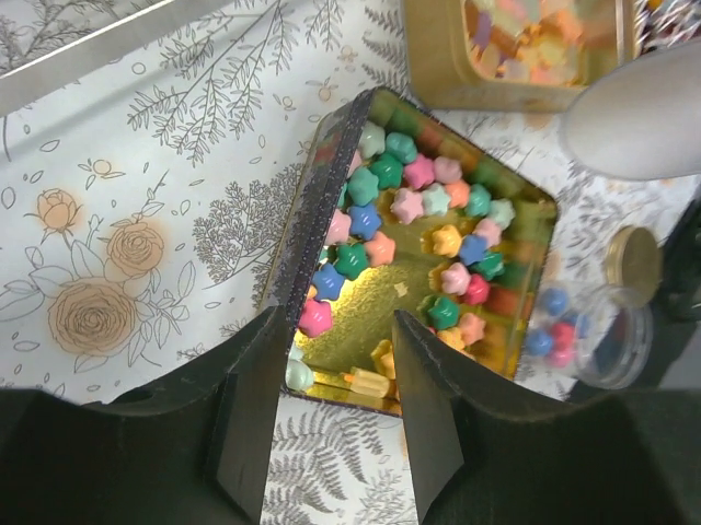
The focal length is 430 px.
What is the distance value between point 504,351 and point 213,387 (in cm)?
26.5

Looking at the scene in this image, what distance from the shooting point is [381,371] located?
292 mm

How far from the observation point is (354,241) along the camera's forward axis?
0.278 meters

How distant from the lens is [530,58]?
0.337 meters

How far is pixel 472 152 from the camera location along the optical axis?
10.56 inches

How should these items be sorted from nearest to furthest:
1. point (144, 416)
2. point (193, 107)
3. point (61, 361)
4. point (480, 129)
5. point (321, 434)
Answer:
point (144, 416) < point (61, 361) < point (193, 107) < point (321, 434) < point (480, 129)

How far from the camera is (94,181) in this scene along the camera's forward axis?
0.214 m

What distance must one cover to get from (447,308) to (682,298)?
363 mm

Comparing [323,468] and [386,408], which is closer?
[386,408]

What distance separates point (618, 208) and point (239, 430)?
0.464 m

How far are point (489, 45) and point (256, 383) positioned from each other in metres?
0.314

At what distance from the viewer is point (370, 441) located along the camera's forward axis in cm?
30.0

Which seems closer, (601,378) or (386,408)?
(386,408)

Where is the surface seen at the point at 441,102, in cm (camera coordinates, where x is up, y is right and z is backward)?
(11.4, 7.0, -29.8)

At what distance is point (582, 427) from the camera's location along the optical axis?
0.127 feet

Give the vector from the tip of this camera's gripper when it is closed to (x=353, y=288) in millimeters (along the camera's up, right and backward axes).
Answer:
(4, 9, -133)

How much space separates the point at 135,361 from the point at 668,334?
0.555 metres

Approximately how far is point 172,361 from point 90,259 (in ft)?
0.224

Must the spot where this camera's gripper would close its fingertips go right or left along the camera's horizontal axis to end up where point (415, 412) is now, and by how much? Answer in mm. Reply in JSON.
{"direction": "right", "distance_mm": 19}

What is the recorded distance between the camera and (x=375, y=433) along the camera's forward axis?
30.2 centimetres

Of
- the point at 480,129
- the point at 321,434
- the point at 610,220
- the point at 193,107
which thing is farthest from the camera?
the point at 610,220

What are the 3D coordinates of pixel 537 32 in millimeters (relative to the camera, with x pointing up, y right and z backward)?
(187, 156, -339)

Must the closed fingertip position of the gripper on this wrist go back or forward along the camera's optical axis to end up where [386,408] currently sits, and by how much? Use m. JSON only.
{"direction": "forward", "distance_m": 0.096}

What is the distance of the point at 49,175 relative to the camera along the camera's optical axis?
205 millimetres

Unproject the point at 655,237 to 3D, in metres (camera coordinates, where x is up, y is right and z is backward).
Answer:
(0.030, 0.327, -0.442)

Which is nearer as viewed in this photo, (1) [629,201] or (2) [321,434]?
(2) [321,434]

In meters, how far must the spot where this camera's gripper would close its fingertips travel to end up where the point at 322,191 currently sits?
0.096
